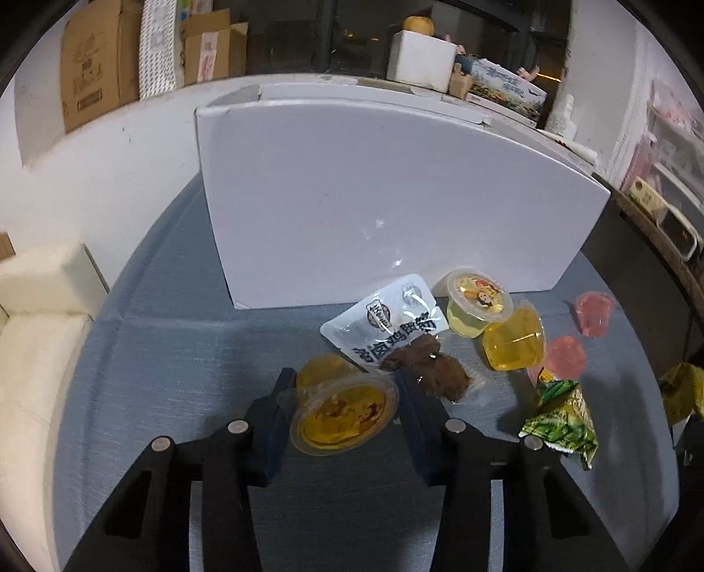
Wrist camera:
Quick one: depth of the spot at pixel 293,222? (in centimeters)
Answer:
12
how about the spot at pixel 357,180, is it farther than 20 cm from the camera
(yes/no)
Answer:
No.
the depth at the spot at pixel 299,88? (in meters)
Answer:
0.21
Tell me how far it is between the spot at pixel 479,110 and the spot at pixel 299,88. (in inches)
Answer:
12
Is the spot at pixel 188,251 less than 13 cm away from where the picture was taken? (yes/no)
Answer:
No.
